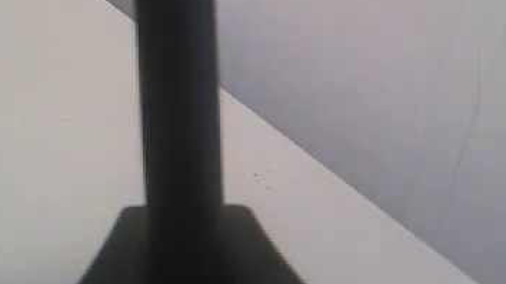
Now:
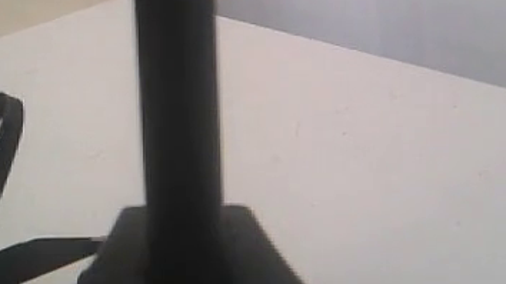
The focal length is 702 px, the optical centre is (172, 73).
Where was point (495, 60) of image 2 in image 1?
[289, 103]
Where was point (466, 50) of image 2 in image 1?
[273, 89]
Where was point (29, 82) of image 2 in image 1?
out of view
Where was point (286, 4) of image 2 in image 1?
hidden
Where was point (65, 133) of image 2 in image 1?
out of view
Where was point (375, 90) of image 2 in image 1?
hidden
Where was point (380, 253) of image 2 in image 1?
[99, 206]
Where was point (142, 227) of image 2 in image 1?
on the gripper
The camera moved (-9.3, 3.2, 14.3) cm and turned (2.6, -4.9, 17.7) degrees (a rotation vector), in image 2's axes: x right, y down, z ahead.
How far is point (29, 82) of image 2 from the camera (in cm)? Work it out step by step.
In image 1: out of view, so can't triangulate
Estimated depth ≈ 76.0 cm
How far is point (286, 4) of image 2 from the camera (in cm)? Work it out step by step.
In image 1: hidden, so can't triangulate
Estimated depth ≈ 93.0 cm
